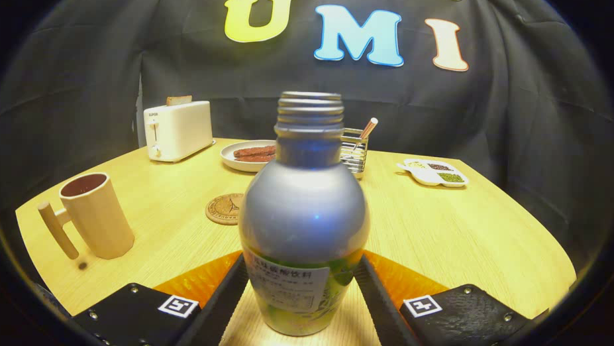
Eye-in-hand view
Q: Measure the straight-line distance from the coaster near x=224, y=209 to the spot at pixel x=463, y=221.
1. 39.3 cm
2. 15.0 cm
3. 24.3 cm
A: 1. 39.3 cm
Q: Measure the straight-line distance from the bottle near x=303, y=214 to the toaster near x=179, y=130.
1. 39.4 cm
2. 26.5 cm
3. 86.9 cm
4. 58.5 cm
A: 4. 58.5 cm
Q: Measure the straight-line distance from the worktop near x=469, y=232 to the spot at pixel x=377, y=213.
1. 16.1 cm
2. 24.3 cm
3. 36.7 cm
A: 1. 16.1 cm
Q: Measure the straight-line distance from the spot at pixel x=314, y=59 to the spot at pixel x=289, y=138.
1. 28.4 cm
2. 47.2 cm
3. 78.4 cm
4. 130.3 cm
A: 3. 78.4 cm
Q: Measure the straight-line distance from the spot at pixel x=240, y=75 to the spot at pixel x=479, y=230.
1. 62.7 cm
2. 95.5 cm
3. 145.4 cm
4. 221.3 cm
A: 2. 95.5 cm
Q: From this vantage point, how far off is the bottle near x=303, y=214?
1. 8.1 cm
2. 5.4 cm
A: 1. 8.1 cm
